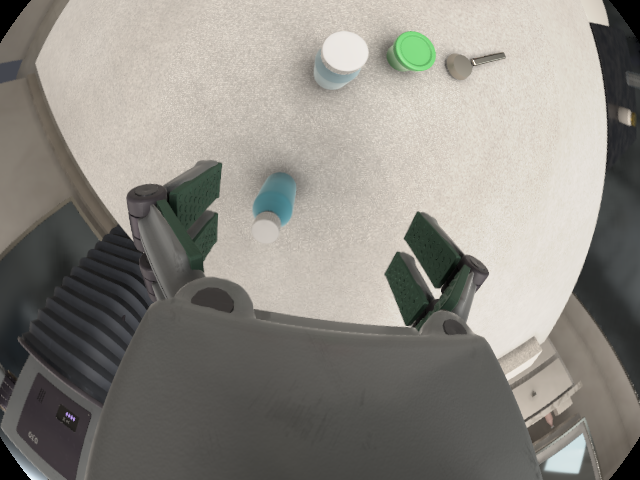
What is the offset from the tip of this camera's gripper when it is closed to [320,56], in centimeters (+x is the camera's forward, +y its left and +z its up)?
(1.4, -0.4, 14.1)

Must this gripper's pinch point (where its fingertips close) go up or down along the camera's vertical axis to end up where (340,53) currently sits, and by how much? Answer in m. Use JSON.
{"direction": "up", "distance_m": 0.122}

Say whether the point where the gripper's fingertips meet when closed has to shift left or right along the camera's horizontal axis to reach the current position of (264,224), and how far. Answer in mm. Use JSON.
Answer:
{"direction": "left", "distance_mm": 45}

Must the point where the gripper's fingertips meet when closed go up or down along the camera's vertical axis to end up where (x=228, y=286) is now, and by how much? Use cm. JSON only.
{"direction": "down", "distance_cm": 1.8}

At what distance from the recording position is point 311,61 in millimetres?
210

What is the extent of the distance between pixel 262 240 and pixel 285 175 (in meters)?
0.111

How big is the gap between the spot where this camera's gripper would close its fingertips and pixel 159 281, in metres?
0.092

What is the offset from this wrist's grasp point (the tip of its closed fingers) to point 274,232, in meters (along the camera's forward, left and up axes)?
(0.070, 0.037, -0.002)

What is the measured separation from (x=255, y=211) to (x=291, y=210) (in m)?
0.038

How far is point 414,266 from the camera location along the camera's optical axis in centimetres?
13.0

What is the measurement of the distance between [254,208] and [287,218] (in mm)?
36

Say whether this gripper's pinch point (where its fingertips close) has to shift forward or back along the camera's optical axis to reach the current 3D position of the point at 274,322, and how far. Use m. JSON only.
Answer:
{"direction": "back", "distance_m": 0.087}

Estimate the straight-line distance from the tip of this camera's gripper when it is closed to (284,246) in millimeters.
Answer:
230

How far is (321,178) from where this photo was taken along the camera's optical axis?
295 millimetres

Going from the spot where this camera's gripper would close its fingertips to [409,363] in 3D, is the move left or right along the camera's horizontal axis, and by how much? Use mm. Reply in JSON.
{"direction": "right", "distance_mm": 20}

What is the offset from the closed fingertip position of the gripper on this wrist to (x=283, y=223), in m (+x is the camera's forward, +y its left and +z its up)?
(0.099, 0.034, 0.008)

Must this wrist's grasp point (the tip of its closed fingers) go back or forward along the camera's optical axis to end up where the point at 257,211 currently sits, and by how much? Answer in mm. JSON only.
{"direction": "forward", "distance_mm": 87}

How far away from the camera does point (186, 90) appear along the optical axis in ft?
0.702

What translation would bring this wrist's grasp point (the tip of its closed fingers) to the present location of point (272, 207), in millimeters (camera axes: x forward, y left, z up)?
(84, 42, 23)

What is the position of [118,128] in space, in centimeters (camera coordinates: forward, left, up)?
(22.2, 31.3, 17.3)
